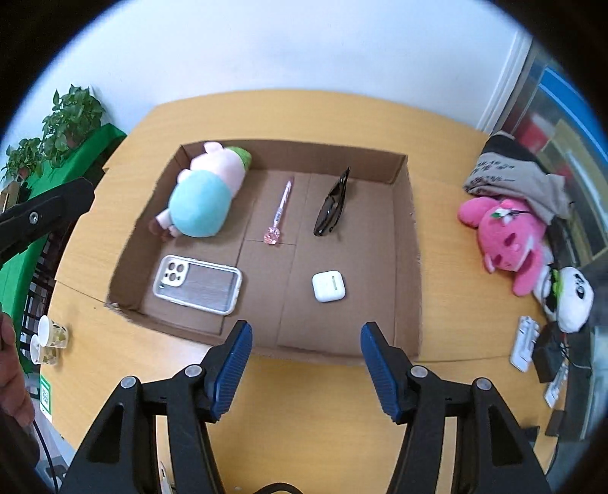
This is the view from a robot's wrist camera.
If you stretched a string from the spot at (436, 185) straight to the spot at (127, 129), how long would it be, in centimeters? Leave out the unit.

119.0

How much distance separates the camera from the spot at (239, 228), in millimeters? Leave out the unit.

384

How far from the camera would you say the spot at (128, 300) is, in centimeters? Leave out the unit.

30.5

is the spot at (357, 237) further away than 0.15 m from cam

Yes.

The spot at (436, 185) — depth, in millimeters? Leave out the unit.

428

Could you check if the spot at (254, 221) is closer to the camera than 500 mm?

Yes.

